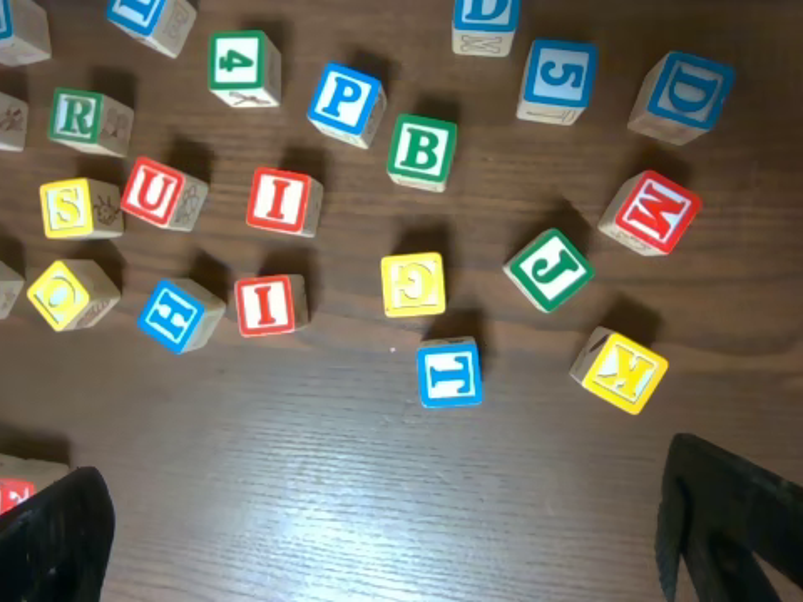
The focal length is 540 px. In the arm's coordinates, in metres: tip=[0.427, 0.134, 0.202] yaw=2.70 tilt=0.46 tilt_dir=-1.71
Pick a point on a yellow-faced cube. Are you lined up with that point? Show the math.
Yellow-faced cube: at (414, 275)
Going straight down, the gripper lands at: (423, 371)
Error right in the image: about -0.005 m
Error up in the image: about 0.048 m
Image right, in the arm's axes = (cos(yaw), sin(yaw)) = (cos(2.70), sin(2.70)) = (-0.904, 0.427)
Image up, in the arm's axes = (-sin(yaw), cos(yaw)) = (-0.427, -0.904)
Move = error right * image right + error up * image up = -0.005 * (-0.904, 0.427) + 0.048 * (-0.427, -0.904) = (-0.016, -0.046) m
New position = tip + move = (0.427, 0.134) + (-0.016, -0.046) = (0.411, 0.088) m
Distance to move = sqrt((-0.016)^2 + (-0.046)^2) = 0.049 m
Lined up (within 0.02 m)? 0.049 >= 0.02, so no
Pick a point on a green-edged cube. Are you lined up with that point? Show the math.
Green-edged cube: at (551, 270)
Going straight down, the gripper lands at: (423, 371)
Error right in the image: about 0.061 m
Error up in the image: about 0.051 m
Image right, in the arm's axes = (cos(yaw), sin(yaw)) = (cos(2.70), sin(2.70)) = (-0.904, 0.427)
Image up, in the arm's axes = (-sin(yaw), cos(yaw)) = (-0.427, -0.904)
Move = error right * image right + error up * image up = 0.061 * (-0.904, 0.427) + 0.051 * (-0.427, -0.904) = (-0.077, -0.020) m
New position = tip + move = (0.427, 0.134) + (-0.077, -0.020) = (0.350, 0.114) m
Distance to move = sqrt((-0.077)^2 + (-0.020)^2) = 0.080 m
Lined up (within 0.02 m)? 0.080 >= 0.02, so no
